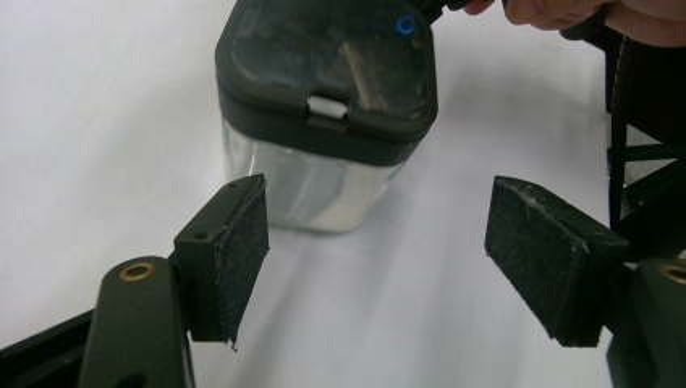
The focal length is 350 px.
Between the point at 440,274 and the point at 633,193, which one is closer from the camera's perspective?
the point at 440,274

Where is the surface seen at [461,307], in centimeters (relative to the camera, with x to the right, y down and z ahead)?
(6.1, 5.9, 18.1)

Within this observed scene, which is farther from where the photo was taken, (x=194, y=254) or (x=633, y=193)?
(x=633, y=193)

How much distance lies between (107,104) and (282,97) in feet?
0.439

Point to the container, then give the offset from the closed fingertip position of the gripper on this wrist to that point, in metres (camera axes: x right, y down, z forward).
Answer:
[324, 83], offset (-0.016, -0.038, 0.001)

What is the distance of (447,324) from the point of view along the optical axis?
17.5 cm

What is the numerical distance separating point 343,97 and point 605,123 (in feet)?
0.918

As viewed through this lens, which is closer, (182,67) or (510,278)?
(510,278)

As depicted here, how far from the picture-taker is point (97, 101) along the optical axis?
18.6 cm

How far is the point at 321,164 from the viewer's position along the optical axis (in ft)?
0.428

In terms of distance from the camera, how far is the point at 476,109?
0.841 feet

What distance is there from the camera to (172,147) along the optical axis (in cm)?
18.3

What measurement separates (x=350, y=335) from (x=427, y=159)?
4.65 inches

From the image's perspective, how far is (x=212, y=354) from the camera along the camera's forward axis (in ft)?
0.470

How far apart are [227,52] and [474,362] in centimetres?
17.2

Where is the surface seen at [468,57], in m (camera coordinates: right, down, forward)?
(0.101, -0.111, 0.283)

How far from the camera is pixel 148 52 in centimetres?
20.9

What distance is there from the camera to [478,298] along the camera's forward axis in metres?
0.186
